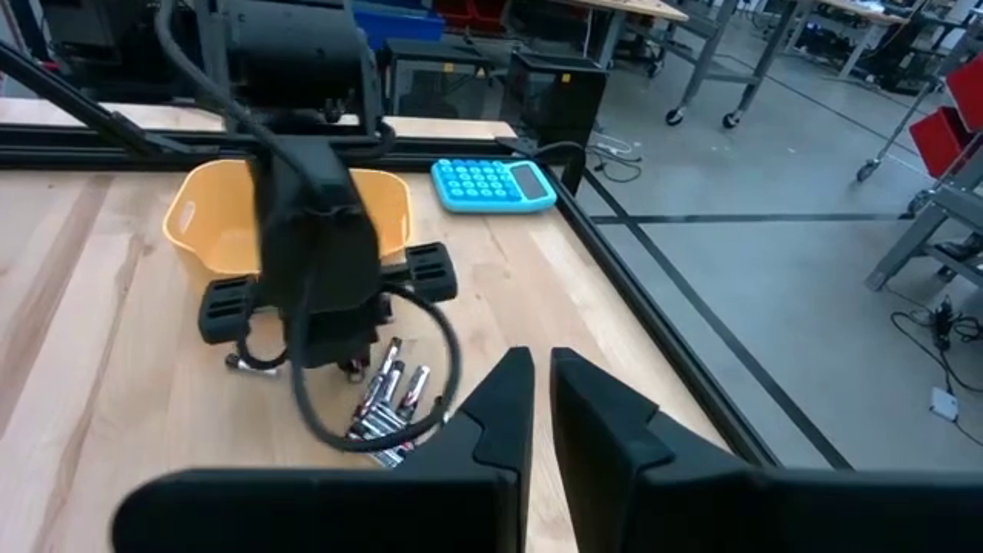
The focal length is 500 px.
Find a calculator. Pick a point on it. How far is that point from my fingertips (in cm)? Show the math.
Where the fingertips would meet: at (541, 364), depth ≈ 10.9 cm
Calculator: at (483, 186), depth ≈ 66.1 cm
Ahead = object depth - fingertip depth = 66.1 - 10.9 = 55.2 cm
Right of the fingertips ≈ -2.3 cm
Down from the fingertips ≈ -14.1 cm
Distance = √(ahead² + right² + down²) = √(55.2² + (-2.3)² + (-14.1)²) = 57.0 cm
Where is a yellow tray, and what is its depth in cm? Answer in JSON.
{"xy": [209, 220], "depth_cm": 48.2}
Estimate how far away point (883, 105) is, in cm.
508.7
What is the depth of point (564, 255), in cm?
61.0
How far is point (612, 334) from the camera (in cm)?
51.5
